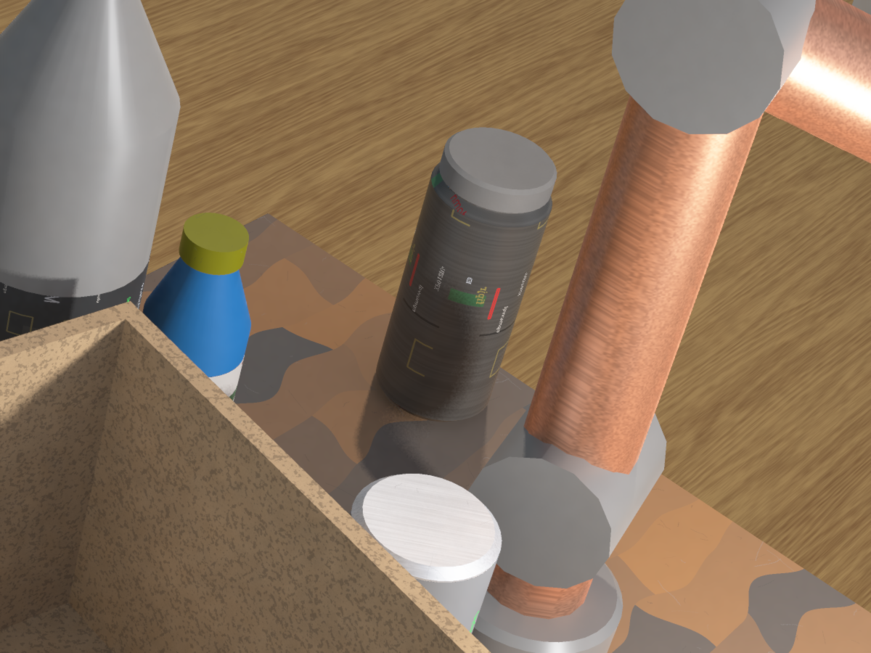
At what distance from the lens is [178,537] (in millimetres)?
984

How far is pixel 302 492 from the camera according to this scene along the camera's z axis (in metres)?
0.911

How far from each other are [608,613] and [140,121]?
332 millimetres

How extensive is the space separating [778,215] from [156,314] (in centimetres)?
210.4

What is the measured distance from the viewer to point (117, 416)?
0.995 meters

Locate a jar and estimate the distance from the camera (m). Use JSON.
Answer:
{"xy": [466, 273], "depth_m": 1.178}

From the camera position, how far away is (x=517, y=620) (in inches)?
42.62

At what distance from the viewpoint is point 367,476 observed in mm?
1194

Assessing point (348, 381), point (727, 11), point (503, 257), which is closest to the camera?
point (727, 11)

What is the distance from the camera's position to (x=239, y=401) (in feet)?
3.992

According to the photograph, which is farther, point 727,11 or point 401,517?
point 401,517

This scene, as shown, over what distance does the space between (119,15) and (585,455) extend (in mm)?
280

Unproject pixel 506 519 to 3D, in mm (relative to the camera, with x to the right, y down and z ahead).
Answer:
(32, 87, 1048)

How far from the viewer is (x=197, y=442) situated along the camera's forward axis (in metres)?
0.955

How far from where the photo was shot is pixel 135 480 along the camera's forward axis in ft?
3.274

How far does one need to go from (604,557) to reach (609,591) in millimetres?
83

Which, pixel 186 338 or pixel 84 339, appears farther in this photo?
pixel 186 338

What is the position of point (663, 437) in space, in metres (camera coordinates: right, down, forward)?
(0.106, 0.052, 1.084)
